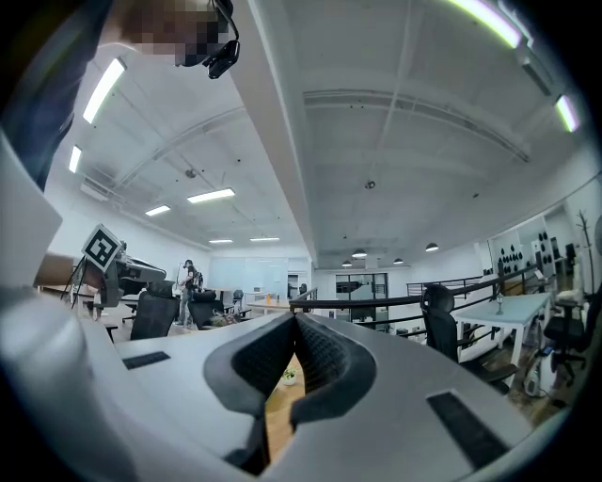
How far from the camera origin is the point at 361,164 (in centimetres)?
267.8

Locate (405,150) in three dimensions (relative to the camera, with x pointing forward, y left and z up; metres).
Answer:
(2.139, -2.129, 1.850)

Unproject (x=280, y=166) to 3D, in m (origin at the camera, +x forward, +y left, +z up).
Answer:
(1.158, 0.156, 0.677)

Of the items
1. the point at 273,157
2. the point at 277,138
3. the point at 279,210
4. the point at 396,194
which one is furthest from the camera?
the point at 279,210

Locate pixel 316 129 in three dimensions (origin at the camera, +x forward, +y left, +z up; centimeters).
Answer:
(204.3, -30.5, 193.8)

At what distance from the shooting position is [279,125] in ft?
2.602

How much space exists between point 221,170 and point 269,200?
1630 mm

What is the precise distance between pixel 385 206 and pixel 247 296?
19.911 ft

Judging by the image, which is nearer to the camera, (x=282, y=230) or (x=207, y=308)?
(x=207, y=308)

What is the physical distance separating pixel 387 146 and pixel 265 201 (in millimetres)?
3458

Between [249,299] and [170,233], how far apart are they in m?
4.267

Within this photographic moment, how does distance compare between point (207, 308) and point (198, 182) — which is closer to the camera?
point (207, 308)

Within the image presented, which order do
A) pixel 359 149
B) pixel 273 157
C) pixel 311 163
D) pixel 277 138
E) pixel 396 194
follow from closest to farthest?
pixel 277 138, pixel 273 157, pixel 359 149, pixel 311 163, pixel 396 194

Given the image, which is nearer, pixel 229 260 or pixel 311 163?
pixel 311 163

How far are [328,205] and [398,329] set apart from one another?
803.7 centimetres

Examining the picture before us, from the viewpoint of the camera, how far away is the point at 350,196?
147.20 inches

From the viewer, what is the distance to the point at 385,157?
7.936ft

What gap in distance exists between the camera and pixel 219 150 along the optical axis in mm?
2351

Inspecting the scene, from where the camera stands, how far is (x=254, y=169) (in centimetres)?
296.7

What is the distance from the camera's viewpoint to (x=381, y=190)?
339.6cm

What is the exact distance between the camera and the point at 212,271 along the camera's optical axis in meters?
6.059

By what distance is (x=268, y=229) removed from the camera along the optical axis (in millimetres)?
6157

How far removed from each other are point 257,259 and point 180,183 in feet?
13.596
